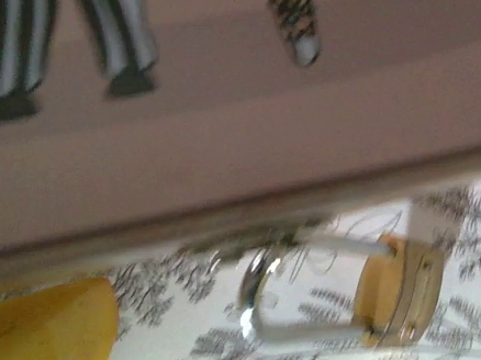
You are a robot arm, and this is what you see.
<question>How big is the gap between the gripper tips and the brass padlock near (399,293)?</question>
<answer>3.3 cm</answer>
